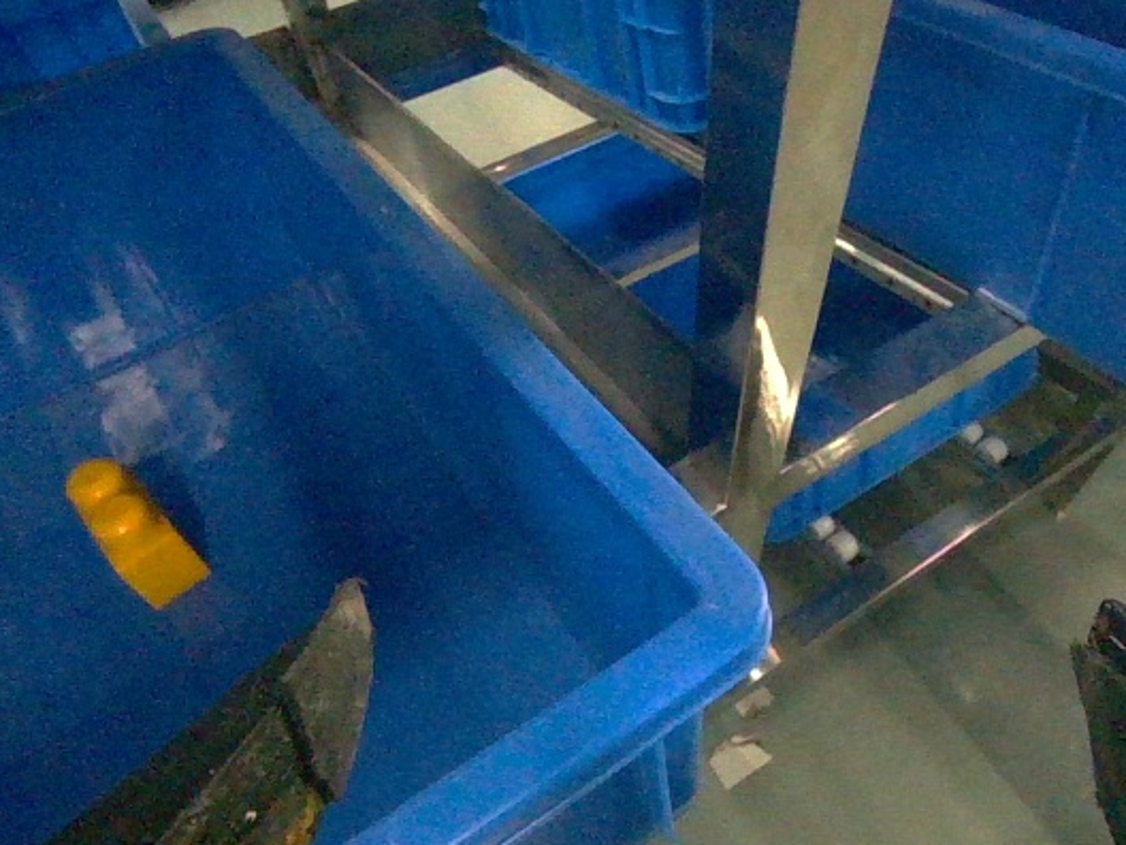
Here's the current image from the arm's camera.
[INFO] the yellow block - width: 3 cm.
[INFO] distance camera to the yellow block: 41 cm.
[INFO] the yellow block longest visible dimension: 8 cm.
